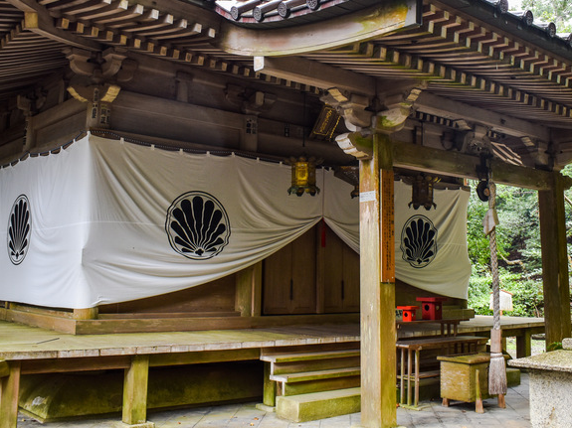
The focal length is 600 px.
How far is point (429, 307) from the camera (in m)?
7.035
